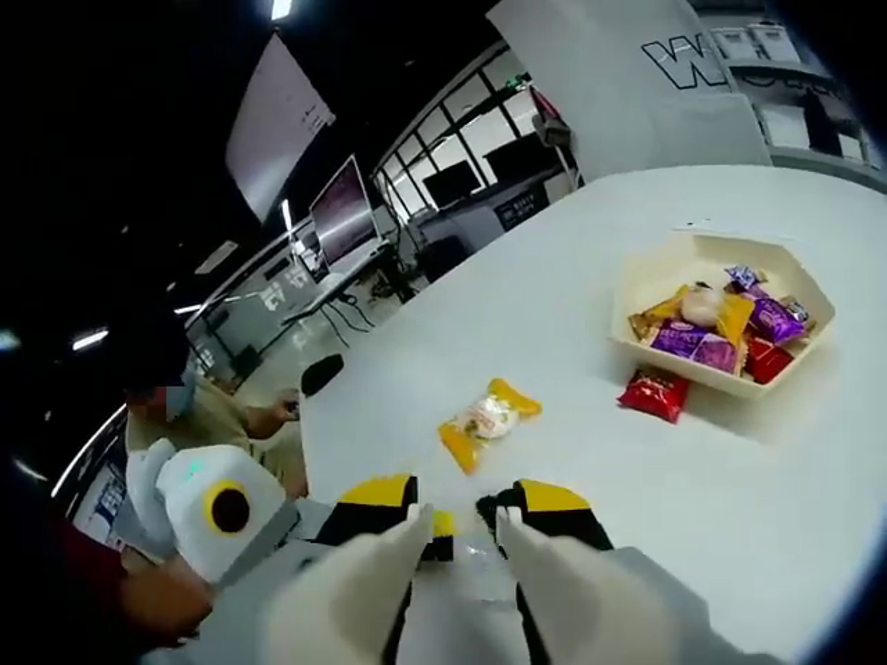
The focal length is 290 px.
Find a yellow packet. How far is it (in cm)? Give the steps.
Pixel: (503, 408)
Edges: (451, 454), (519, 393)
Apparent size = √((519 − 451)² + (454 − 393)²) = 91 px
Physical size ≈ 7.0 cm
Depth = focal length × physical size ÷ apparent size = 290 × 7.0 ÷ 91 = 22.3 cm
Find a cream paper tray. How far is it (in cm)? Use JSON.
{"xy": [690, 256], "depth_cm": 23.1}
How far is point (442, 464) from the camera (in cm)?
21.6
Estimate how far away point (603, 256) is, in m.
0.364
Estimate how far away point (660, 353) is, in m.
0.150
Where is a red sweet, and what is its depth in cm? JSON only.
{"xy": [654, 391], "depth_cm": 15.7}
